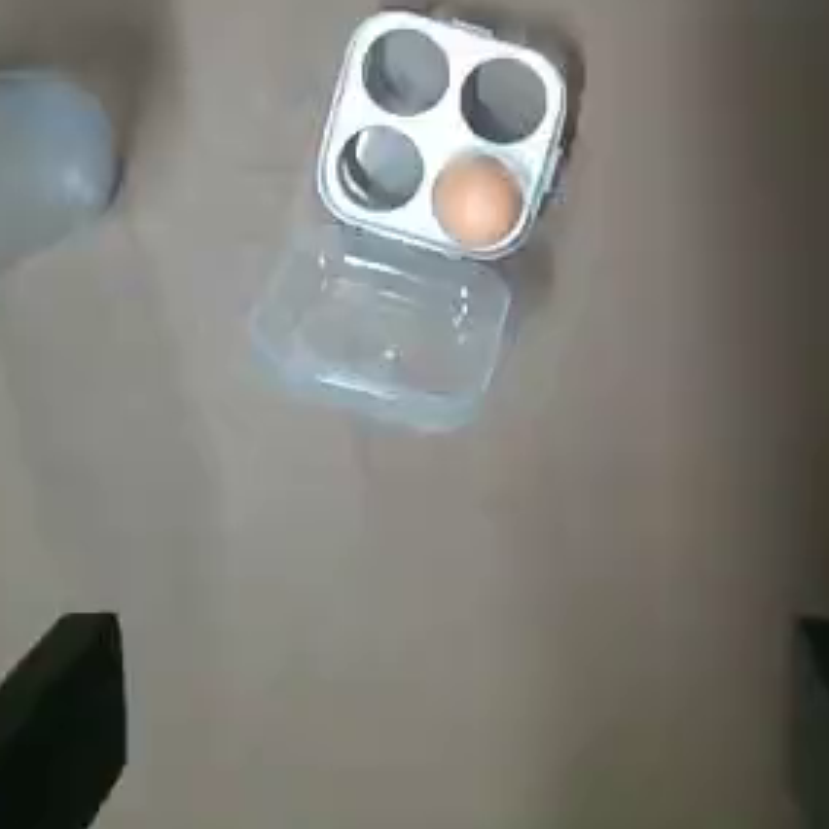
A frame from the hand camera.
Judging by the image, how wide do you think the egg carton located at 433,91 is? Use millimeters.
109mm

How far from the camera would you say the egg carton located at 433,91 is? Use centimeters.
53.5cm

